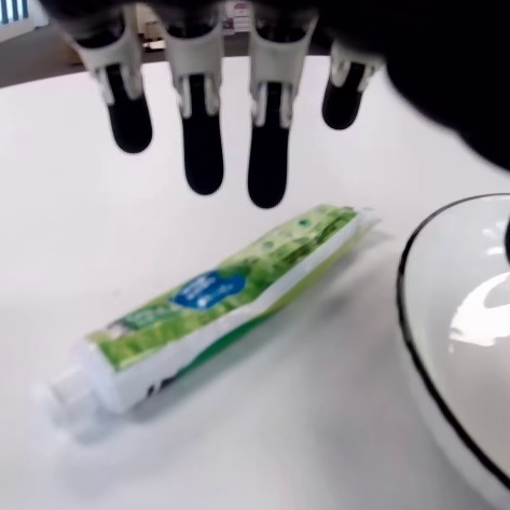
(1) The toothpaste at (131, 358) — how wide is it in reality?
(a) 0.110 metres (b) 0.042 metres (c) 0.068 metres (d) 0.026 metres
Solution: d
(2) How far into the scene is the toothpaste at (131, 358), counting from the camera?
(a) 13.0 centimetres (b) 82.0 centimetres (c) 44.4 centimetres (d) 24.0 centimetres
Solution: a
